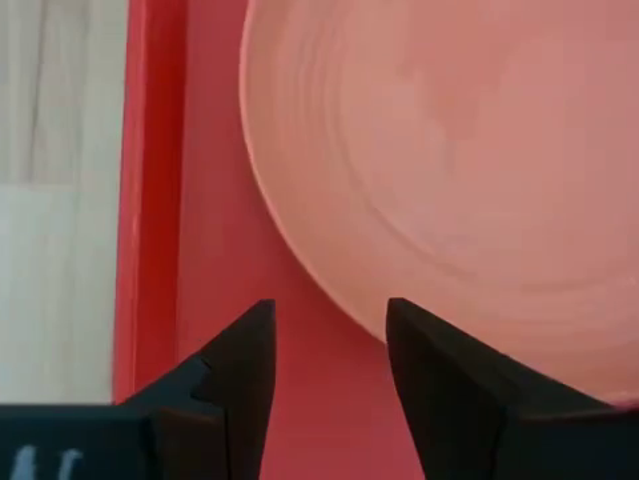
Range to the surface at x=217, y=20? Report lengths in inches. 7.9 inches
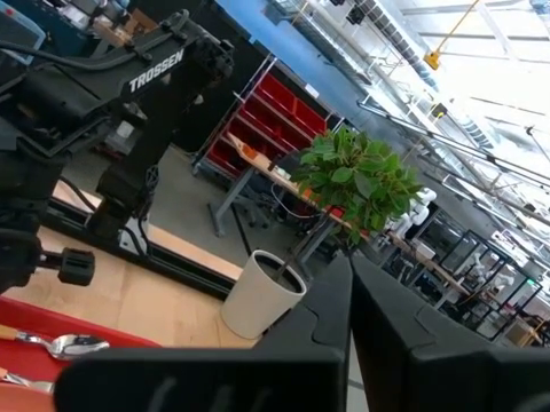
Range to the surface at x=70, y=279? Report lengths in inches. 15.7 inches
